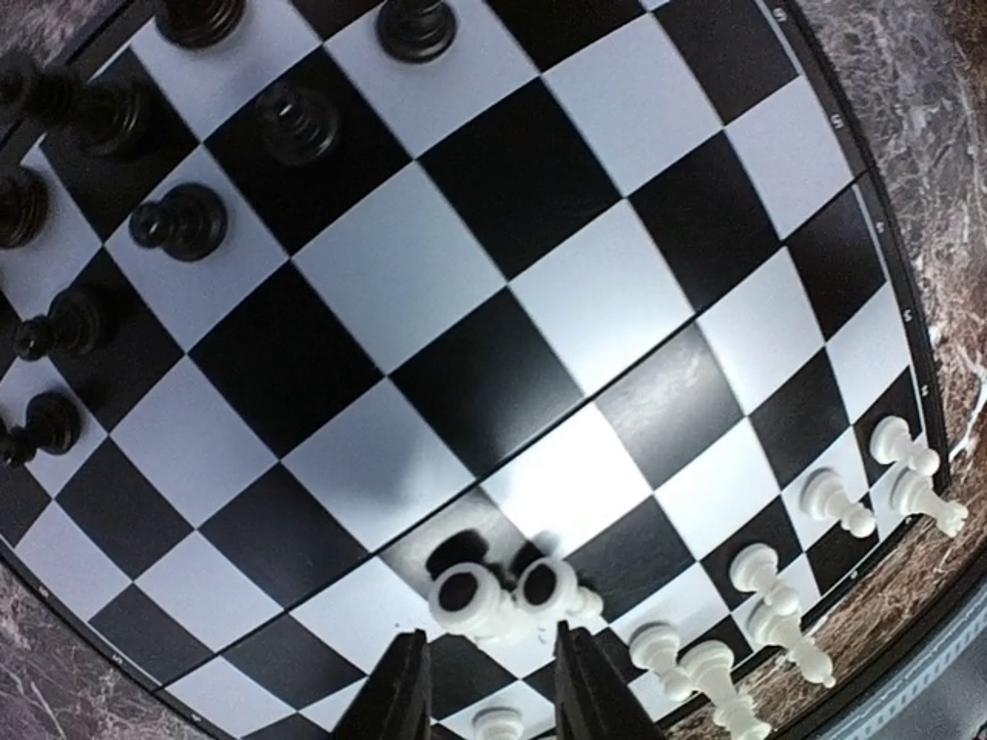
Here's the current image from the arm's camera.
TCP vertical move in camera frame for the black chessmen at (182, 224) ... up
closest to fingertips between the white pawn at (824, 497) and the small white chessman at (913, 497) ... white pawn
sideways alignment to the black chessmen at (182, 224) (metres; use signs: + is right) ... -0.06
